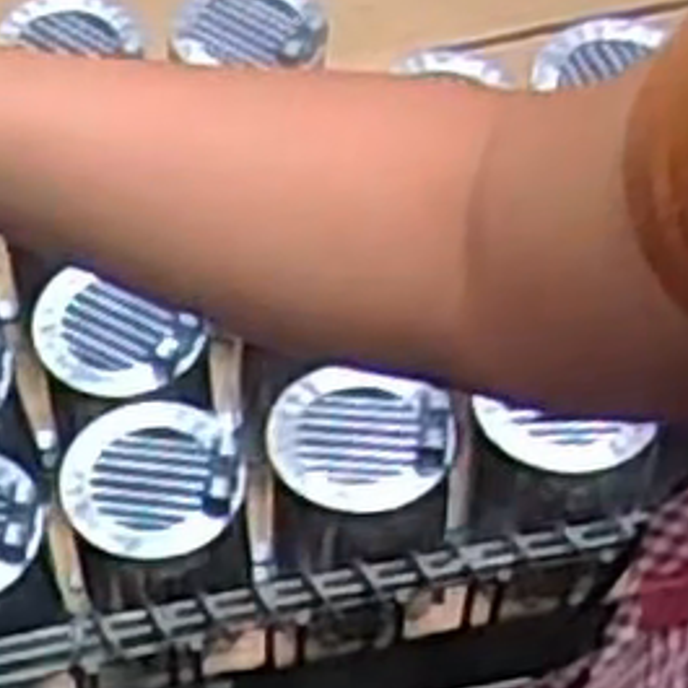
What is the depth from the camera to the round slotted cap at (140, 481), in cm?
85.4
